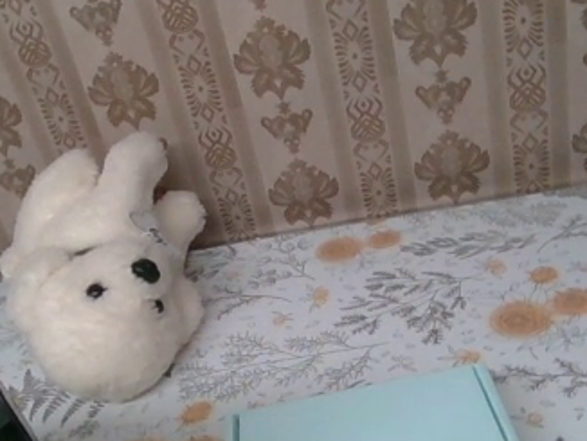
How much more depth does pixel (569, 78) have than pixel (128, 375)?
That's about 0.147 meters.
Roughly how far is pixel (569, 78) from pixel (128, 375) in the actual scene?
About 0.447 meters, straight-line.
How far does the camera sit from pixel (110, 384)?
Its depth is about 0.479 meters.
